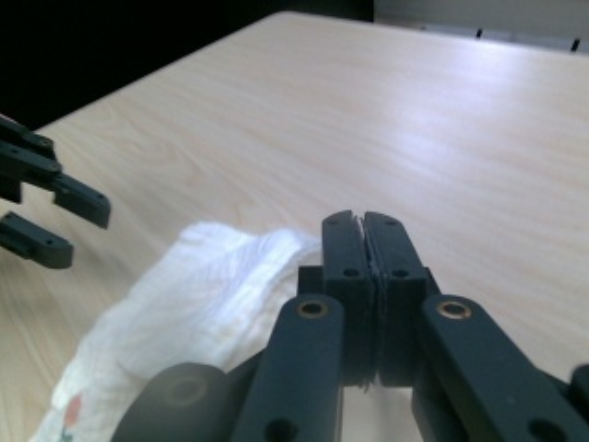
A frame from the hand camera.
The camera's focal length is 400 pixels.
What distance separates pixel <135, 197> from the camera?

0.367 metres

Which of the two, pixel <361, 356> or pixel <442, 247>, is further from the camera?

Pixel <442, 247>

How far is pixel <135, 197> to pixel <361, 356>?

0.330 metres

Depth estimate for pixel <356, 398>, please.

0.195 metres

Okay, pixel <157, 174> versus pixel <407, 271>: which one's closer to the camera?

Pixel <407, 271>

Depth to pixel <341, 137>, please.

0.364 metres

